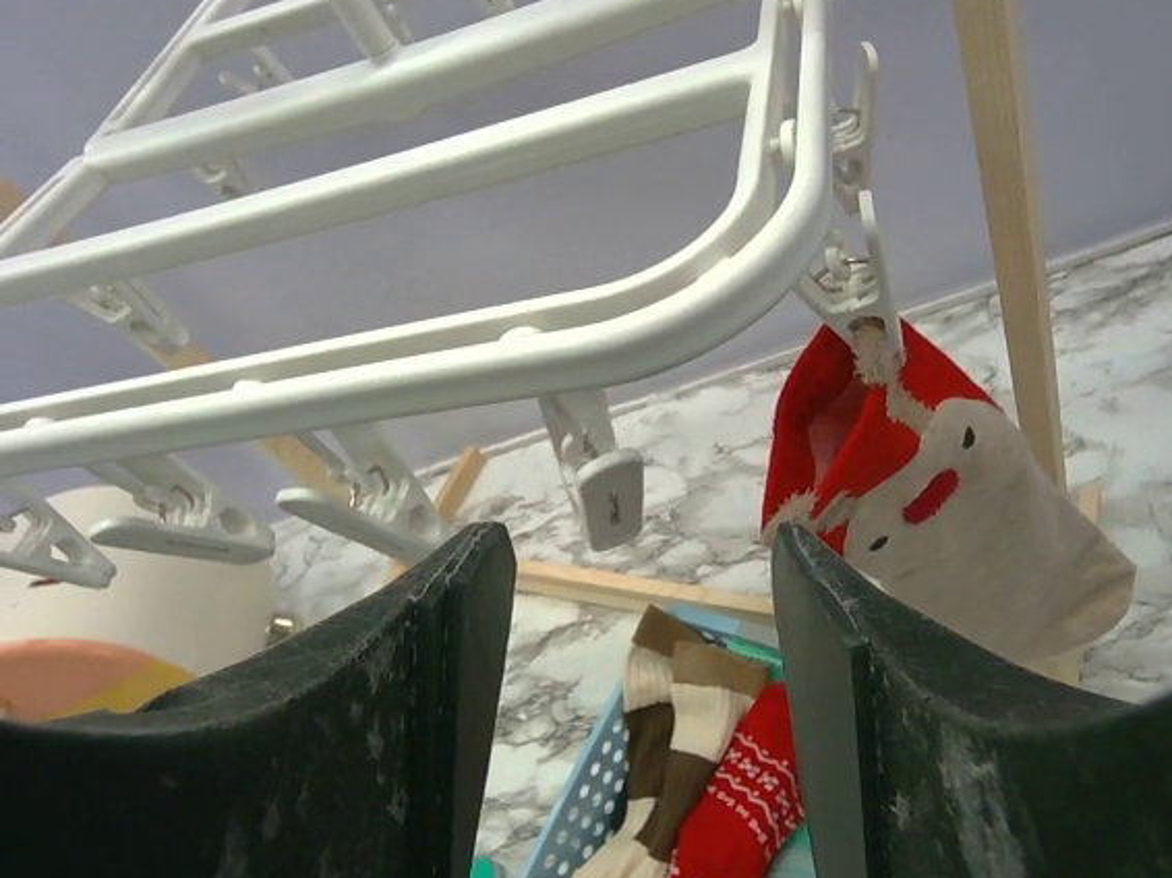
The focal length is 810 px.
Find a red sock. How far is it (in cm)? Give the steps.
Position in the image: (748, 814)
Edge pixels: (700, 800), (795, 827)
Apparent size = sqrt((795 - 700)**2 + (827 - 800)**2) = 99 px
Real size ~ 5.8 cm
Distance = focal length * real size / apparent size = 810 * 5.8 / 99 = 47.5 cm
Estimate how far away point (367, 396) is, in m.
0.180
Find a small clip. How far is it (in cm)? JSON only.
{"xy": [75, 558], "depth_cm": 28.3}
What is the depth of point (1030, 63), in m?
0.606
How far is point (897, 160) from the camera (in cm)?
66.1
